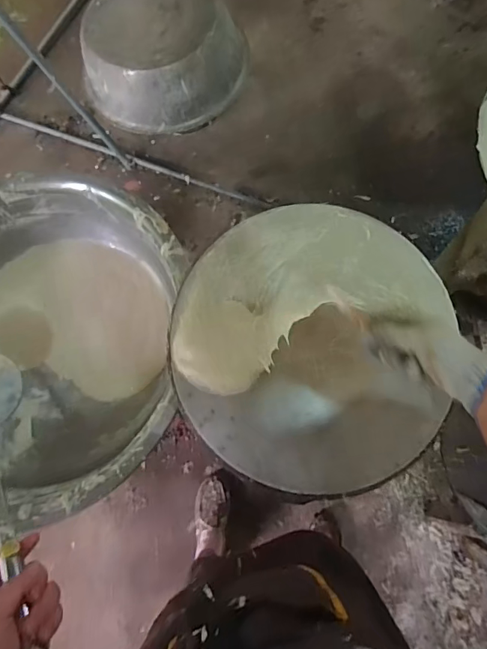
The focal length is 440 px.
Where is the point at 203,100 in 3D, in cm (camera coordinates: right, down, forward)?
(-12.7, -70.9, 130.9)

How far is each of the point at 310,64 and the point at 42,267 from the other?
1.398 m

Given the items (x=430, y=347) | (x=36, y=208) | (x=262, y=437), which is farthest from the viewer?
(x=36, y=208)

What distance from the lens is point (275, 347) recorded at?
61.2 centimetres

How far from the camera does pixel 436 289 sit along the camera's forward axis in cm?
61.1

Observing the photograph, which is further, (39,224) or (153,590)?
(153,590)

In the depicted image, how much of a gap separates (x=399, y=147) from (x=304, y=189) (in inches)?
16.68

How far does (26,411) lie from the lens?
2.881 feet

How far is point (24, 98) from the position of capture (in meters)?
1.788

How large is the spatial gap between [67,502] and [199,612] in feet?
0.886

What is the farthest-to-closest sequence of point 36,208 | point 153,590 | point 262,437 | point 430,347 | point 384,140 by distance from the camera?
1. point 384,140
2. point 153,590
3. point 36,208
4. point 262,437
5. point 430,347

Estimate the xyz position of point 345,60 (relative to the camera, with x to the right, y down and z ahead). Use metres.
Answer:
(0.420, -1.085, 1.648)

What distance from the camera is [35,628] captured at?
1.420 ft

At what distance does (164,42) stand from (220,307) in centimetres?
98.8

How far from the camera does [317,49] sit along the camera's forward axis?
1680 millimetres

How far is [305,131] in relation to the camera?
63.49 inches

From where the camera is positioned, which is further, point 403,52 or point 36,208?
point 403,52

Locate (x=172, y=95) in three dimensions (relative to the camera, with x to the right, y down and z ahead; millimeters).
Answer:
(-215, -692, 1255)

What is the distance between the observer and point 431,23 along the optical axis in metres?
1.794

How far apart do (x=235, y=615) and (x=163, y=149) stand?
1.552 meters

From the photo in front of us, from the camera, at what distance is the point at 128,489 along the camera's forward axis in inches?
55.06

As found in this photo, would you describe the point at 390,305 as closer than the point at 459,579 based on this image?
Yes

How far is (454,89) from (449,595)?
168.9 centimetres
